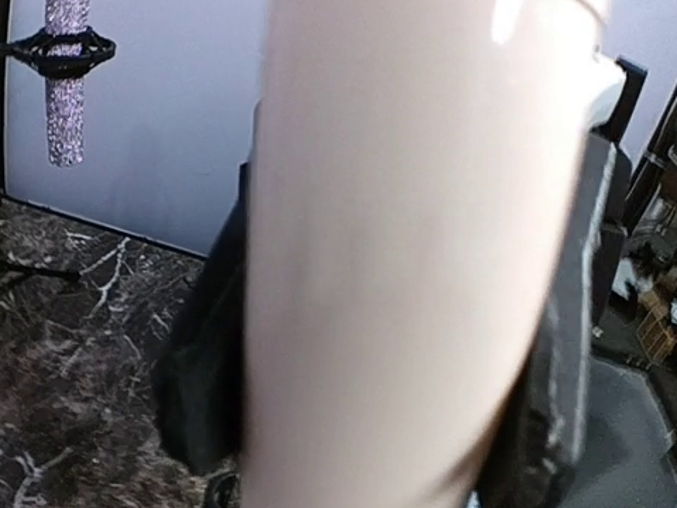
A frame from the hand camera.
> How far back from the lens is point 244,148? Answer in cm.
67.6 centimeters.
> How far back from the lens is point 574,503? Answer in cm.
49.0 centimeters.
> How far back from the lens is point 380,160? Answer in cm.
3.6 centimeters.
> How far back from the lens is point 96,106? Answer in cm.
65.6 centimeters.
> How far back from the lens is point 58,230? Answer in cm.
63.2 centimeters.
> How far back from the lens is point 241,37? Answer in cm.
59.7 centimeters.
